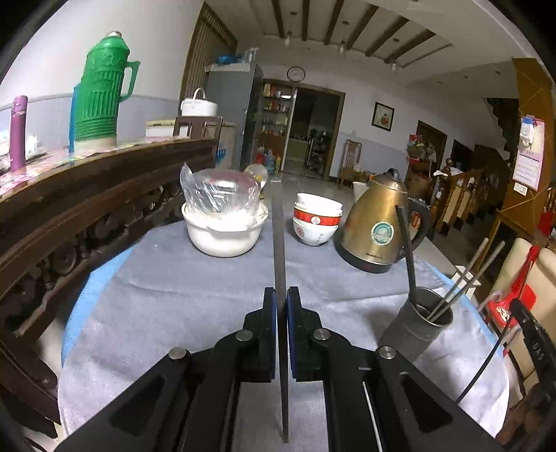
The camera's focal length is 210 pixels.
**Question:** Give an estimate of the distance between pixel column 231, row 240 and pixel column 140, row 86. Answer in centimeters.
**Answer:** 180.1

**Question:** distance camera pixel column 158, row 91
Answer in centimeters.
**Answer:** 141.0

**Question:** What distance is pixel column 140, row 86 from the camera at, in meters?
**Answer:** 1.144

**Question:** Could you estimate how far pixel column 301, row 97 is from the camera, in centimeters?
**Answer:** 389.8

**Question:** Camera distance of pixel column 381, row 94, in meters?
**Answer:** 3.379

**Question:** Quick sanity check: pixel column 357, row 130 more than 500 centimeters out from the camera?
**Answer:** No.

